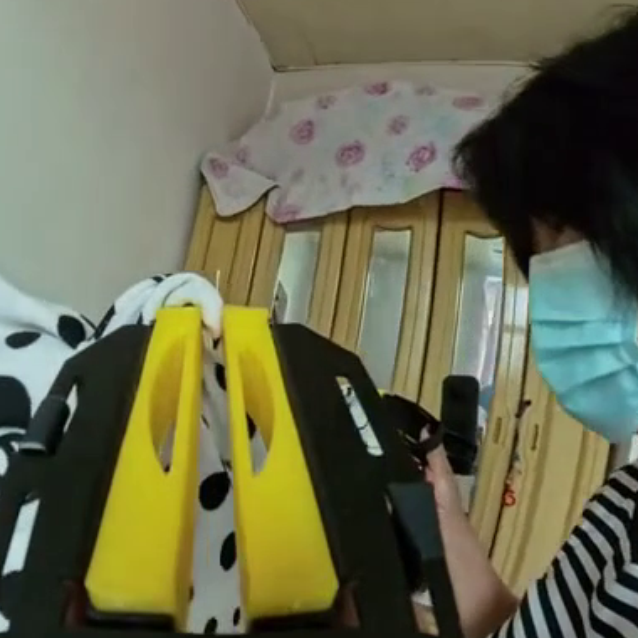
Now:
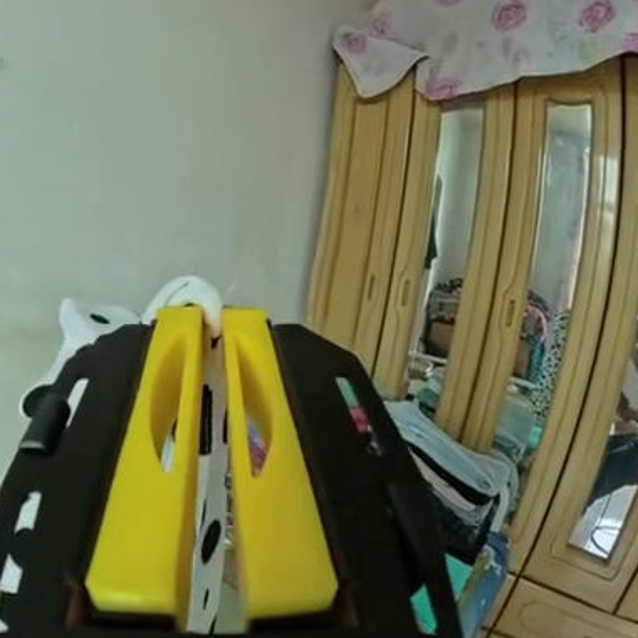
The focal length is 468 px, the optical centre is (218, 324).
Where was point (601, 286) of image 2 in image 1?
[414, 377]
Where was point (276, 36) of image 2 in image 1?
[153, 155]
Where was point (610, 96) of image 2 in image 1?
[427, 223]
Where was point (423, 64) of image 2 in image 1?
[274, 191]
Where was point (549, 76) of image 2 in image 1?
[377, 206]
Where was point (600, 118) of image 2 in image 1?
[418, 241]
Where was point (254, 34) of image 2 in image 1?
[135, 152]
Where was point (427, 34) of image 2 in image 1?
[279, 166]
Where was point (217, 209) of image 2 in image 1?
[85, 300]
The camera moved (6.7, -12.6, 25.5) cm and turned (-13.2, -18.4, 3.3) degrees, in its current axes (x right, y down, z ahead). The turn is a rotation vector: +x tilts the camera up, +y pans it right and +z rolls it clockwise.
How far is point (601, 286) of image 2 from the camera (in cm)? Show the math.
Same point in image 1: (414, 377)
Lens distortion: too large to triangulate
Depth by eye ≈ 158.2 cm
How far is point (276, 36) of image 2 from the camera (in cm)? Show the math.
Same point in image 1: (153, 155)
Lens distortion: too large to triangulate
Depth by eye ≈ 201.3 cm
